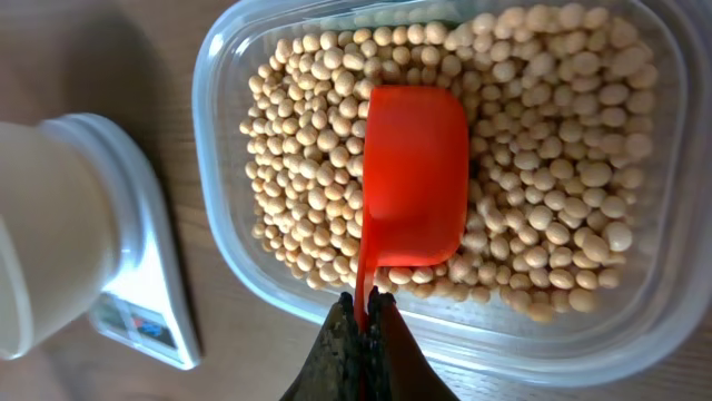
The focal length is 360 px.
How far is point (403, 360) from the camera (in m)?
0.06
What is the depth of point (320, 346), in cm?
7.4
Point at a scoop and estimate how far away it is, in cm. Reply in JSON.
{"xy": [416, 157], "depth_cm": 9.9}
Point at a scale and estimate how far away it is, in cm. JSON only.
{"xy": [139, 313], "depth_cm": 31.8}
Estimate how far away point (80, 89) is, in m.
0.31
